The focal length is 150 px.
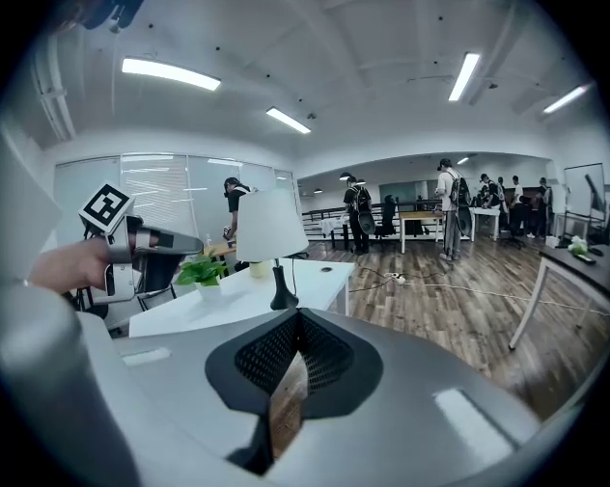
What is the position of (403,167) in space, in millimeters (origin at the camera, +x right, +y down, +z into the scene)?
(3018, -2296, 3617)

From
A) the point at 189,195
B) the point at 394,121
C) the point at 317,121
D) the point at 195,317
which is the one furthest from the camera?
the point at 317,121

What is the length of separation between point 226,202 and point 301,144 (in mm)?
2869

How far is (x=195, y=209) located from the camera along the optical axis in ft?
6.672

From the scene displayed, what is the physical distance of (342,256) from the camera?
292.5 centimetres

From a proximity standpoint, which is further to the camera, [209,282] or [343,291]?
[343,291]

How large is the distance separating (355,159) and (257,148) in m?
2.416

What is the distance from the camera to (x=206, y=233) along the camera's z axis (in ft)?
7.232

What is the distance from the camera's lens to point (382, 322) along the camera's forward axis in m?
1.141

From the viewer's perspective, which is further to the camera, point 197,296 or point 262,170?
point 262,170

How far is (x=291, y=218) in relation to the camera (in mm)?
367

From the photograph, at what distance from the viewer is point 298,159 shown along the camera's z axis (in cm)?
397.9

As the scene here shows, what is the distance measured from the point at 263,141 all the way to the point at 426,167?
15.263 ft

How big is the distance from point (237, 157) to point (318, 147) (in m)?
2.207

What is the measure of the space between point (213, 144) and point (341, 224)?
3080 mm

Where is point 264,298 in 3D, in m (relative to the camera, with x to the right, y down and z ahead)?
(-0.147, 0.203, 0.510)

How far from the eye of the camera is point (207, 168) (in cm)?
212.5

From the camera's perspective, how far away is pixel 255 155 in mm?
2973

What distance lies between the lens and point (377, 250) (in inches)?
115.37

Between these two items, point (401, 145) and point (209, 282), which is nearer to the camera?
point (209, 282)

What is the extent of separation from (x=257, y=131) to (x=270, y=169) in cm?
101.9

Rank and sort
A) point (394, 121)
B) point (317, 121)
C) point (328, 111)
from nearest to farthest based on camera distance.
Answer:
1. point (394, 121)
2. point (328, 111)
3. point (317, 121)

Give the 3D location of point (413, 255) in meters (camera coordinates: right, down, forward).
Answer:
(2.017, 0.229, 2.352)
